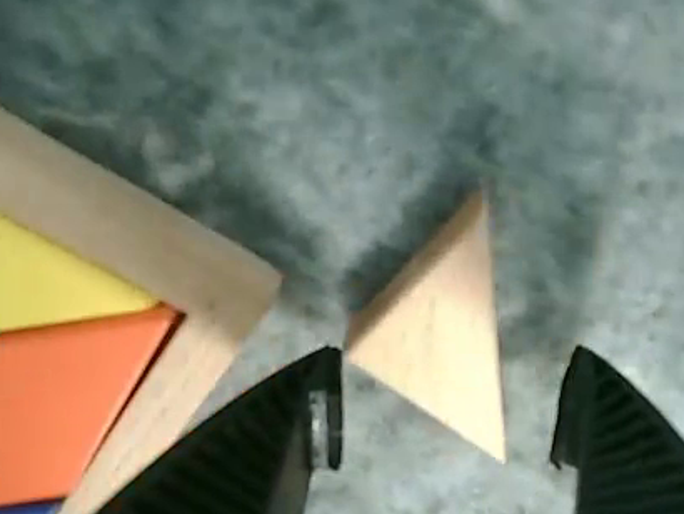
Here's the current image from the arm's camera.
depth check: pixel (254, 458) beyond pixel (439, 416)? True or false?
false
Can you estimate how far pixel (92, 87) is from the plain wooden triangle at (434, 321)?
6.1 cm
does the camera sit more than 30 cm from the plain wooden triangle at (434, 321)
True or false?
false
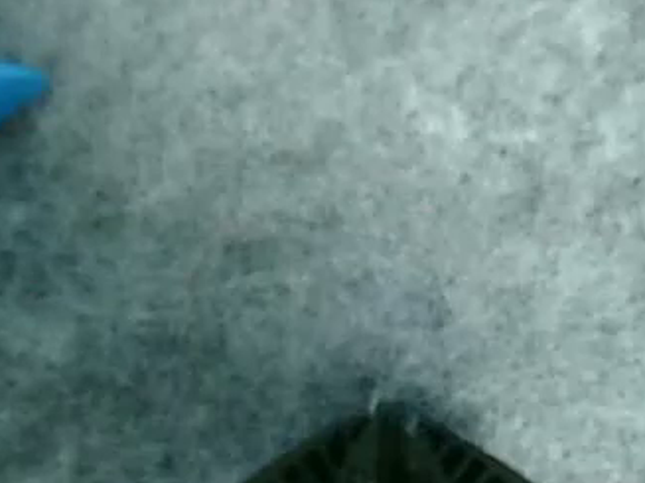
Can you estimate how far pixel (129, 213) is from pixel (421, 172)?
3.8 cm
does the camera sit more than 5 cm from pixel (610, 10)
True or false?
true
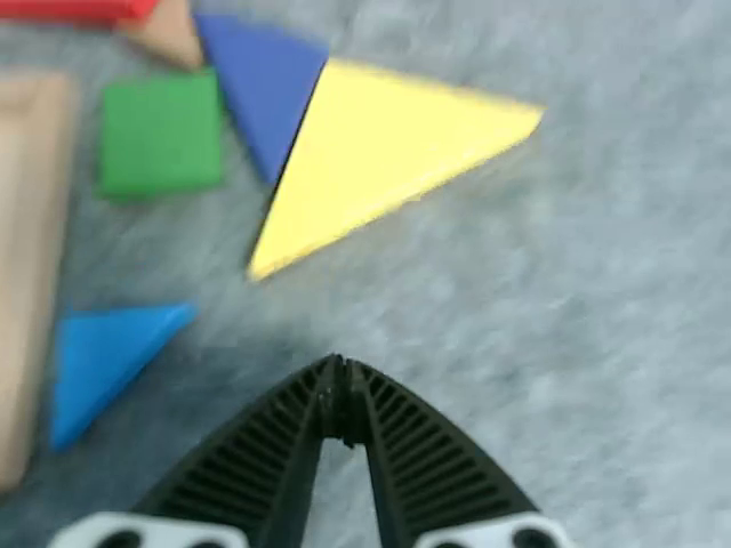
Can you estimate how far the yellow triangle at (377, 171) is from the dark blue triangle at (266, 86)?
4.5 cm
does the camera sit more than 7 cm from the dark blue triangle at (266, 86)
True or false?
true
